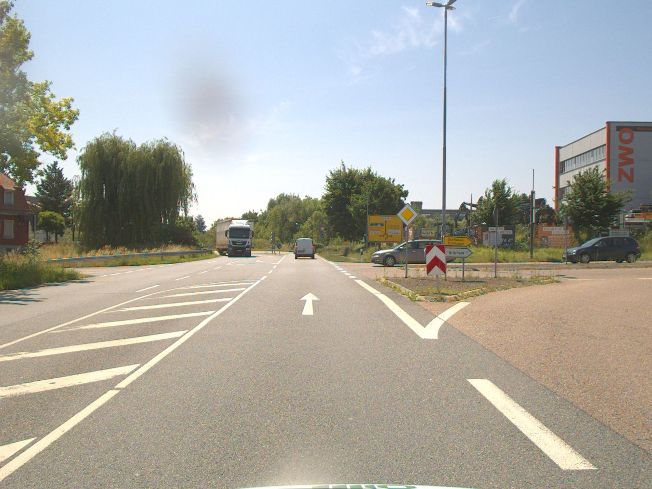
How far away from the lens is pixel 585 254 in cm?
3658

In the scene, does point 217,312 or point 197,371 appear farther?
point 217,312

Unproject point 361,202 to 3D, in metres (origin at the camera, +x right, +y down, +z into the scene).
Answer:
(3.81, -4.34, 70.83)

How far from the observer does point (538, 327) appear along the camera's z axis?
39.1ft

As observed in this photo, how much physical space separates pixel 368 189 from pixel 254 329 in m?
59.8

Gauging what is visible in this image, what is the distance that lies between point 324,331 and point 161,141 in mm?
70465

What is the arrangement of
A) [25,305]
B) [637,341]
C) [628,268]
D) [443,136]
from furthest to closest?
[443,136] > [628,268] > [25,305] > [637,341]

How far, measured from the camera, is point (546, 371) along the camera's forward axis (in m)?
7.86

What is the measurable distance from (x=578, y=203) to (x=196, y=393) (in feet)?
167

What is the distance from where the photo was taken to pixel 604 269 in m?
30.8

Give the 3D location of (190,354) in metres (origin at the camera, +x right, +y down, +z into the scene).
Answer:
(-1.88, 1.47, 9.21)

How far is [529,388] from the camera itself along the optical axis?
23.0 ft

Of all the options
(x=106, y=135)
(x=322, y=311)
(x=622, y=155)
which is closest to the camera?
(x=322, y=311)

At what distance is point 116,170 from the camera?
7773 centimetres

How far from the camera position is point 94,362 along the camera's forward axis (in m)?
8.61

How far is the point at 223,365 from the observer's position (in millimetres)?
8465

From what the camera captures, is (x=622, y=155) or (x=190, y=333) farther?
(x=622, y=155)

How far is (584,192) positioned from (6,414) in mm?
52349

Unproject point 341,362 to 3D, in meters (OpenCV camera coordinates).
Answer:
(0.20, 1.46, 8.56)

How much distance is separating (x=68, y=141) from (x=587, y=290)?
74.1 ft

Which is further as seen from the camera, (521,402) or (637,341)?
(637,341)

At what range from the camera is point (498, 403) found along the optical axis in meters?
6.38

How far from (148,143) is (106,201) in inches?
336
